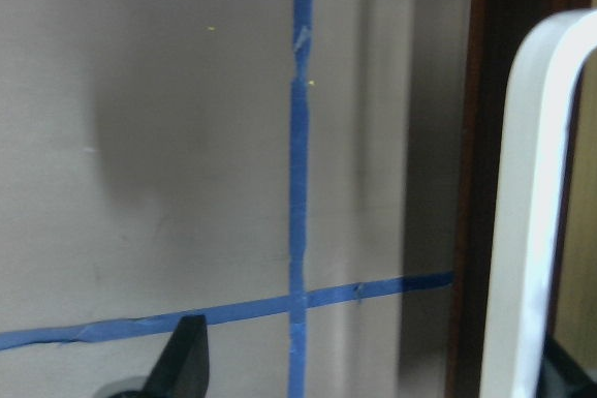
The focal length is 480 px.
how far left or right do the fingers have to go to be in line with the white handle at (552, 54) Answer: right 0.062 m
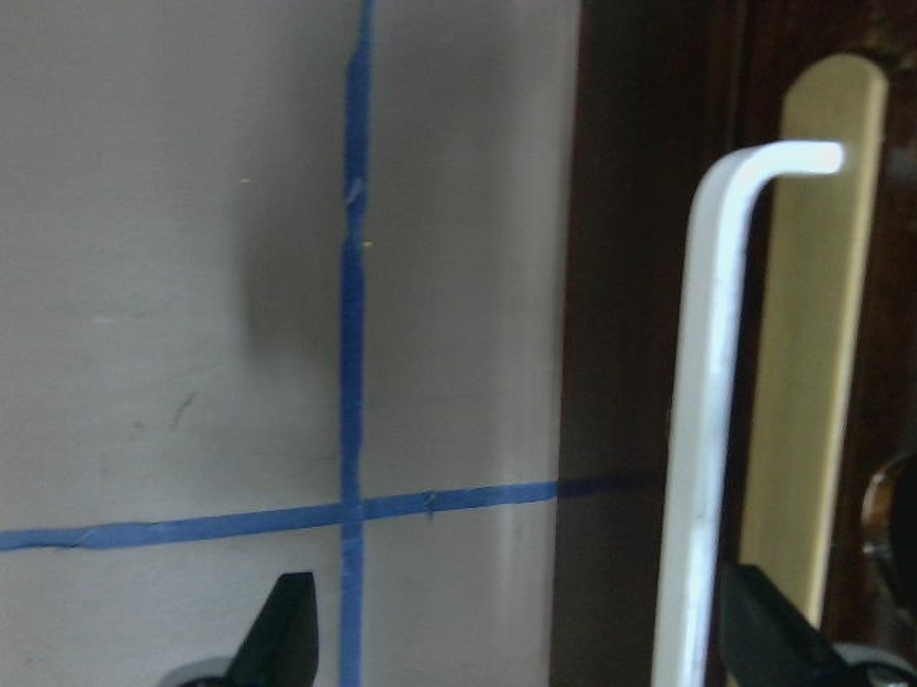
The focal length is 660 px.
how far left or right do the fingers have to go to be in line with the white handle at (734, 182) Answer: right 0.051 m
